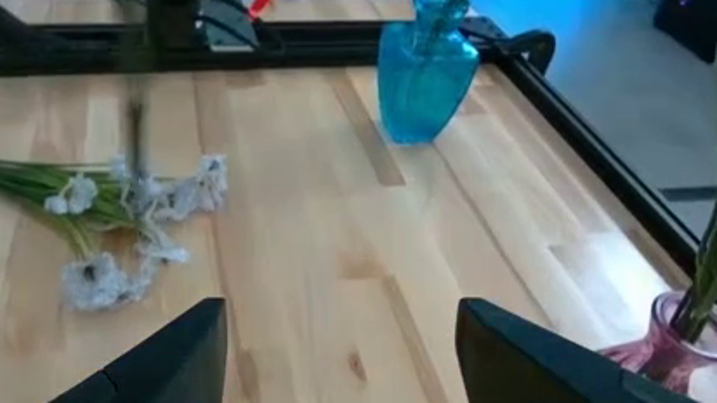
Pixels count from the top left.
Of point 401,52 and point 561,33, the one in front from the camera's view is point 401,52.
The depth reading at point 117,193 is 0.38 m.
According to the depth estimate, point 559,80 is 2.62 m from the camera.
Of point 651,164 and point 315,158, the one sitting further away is point 651,164.
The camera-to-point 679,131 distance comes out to 2.42 m.
